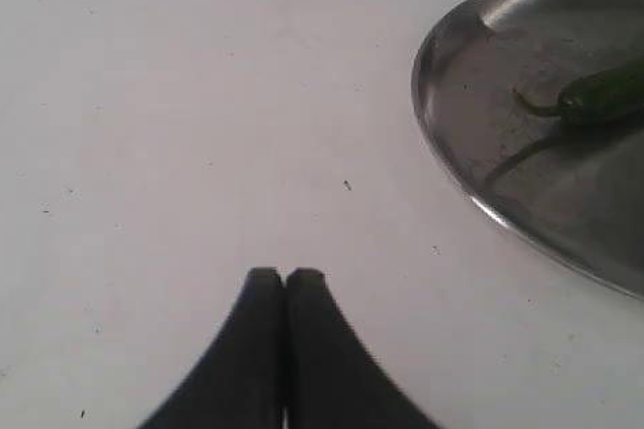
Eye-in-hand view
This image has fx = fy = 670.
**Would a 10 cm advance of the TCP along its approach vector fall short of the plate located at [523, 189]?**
Yes

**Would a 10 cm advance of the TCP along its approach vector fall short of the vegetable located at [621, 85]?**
Yes

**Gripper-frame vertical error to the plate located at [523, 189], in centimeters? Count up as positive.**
-5.7

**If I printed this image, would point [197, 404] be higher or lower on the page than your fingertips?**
Lower

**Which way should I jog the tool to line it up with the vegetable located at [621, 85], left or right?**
right

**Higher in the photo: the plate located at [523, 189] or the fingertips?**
The plate located at [523, 189]

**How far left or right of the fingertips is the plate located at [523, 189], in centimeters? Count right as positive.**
+11.0

